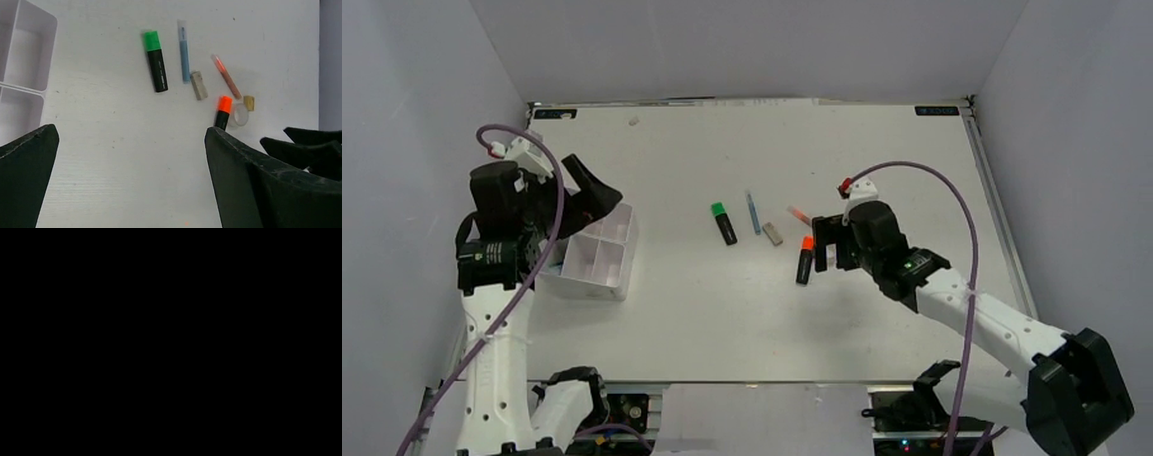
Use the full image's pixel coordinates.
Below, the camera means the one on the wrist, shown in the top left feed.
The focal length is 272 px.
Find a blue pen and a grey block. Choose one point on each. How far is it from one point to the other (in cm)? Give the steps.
Blue pen: at (184, 52), depth: about 51.0 cm
Grey block: at (200, 86), depth: about 52.3 cm
Gap across the image: about 6.9 cm
Depth gap = 52.3 - 51.0 = 1.3 cm
Distance = sqrt(gap across the image^2 + depth gap^2) = sqrt(6.9^2 + 1.3^2) = 7.0 cm
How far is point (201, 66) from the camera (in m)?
0.541
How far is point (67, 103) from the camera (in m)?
0.396
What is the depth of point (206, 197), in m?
0.535
